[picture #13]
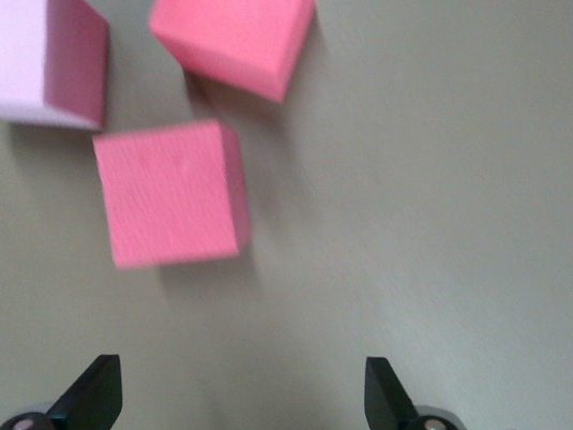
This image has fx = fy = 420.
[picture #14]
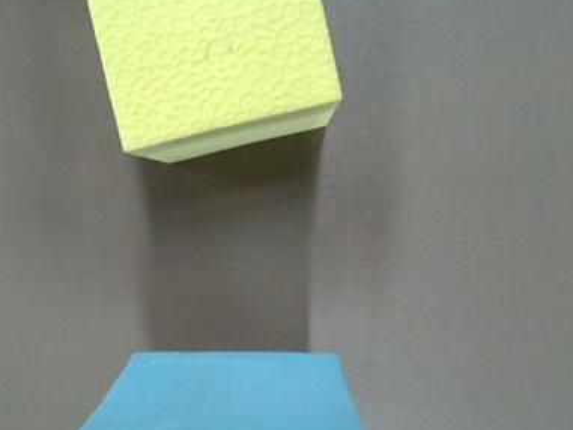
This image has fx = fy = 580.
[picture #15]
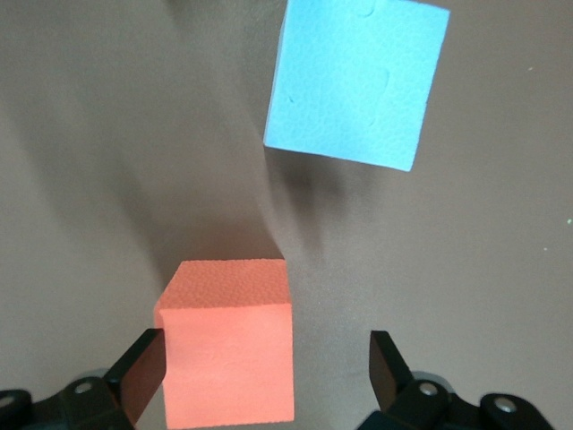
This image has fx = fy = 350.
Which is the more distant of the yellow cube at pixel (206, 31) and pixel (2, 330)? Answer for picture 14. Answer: pixel (2, 330)
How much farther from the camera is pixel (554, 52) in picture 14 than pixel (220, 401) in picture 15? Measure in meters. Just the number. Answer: 0.066
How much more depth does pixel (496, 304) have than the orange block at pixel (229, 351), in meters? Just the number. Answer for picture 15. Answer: 0.078
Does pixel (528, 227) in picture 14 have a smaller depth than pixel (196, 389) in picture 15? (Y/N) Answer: N.
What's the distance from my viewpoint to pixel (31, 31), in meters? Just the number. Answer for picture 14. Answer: 0.219
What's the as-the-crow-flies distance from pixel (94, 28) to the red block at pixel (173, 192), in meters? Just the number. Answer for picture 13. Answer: 0.112
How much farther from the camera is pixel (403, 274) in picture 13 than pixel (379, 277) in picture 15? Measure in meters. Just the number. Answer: 0.036
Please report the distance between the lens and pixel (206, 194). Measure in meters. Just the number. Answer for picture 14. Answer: 0.221
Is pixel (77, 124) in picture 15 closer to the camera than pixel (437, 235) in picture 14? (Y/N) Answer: Y.
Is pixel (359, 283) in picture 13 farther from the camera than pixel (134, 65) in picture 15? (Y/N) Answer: Y.
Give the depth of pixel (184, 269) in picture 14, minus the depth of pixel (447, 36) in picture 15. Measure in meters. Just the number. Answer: 0.038
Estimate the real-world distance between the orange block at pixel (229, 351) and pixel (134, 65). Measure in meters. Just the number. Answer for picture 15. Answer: 0.147
